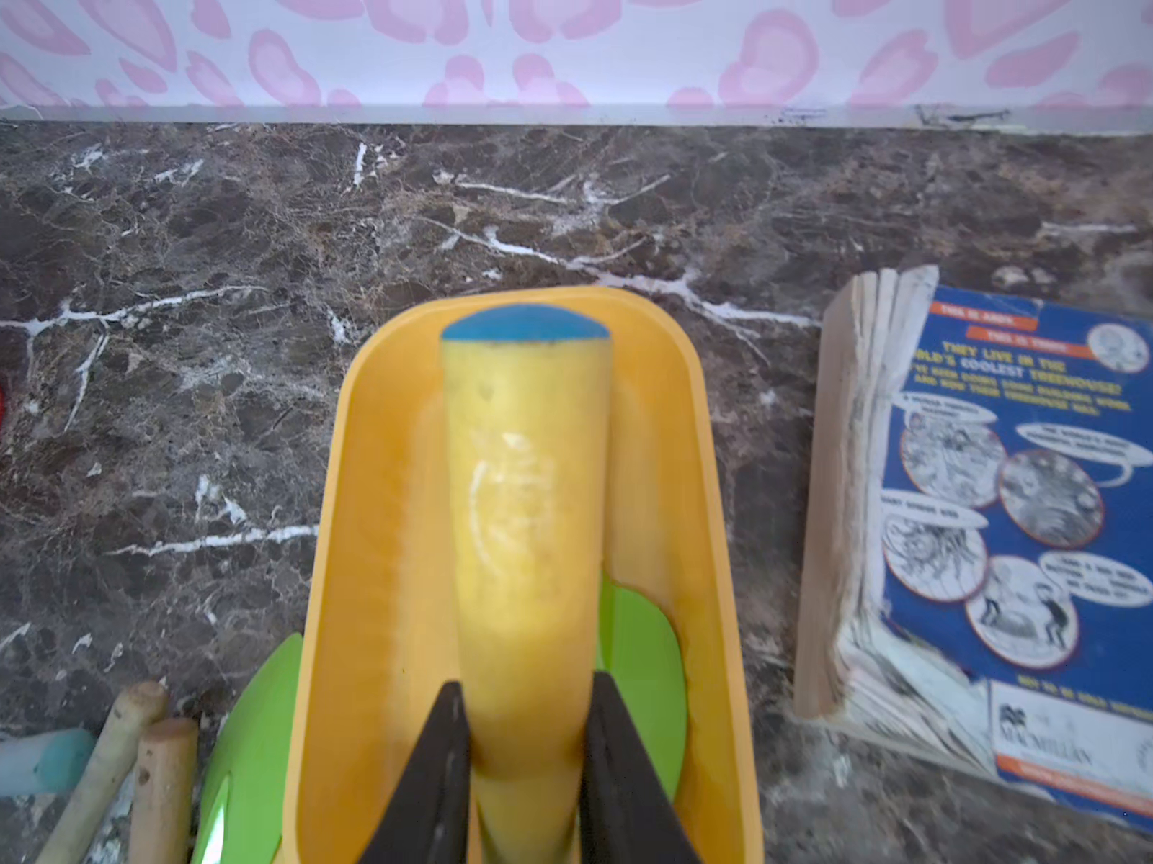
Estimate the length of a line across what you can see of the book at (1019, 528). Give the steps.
Physical size ≈ 19.6 cm
Endpoints: (1000, 781), (1038, 300)
Apparent size = √((1038 − 1000)² + (781 − 300)²) = 482 px
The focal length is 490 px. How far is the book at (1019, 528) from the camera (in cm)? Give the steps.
Depth = focal length × physical size ÷ apparent size = 490 × 19.6 ÷ 482 = 19.9 cm
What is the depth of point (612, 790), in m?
0.068
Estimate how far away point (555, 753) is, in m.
0.077
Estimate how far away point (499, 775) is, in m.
0.078
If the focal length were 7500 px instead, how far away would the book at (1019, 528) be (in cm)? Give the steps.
Depth = focal length × physical size ÷ apparent size = 7500 × 19.6 ÷ 482 = 305.0 cm
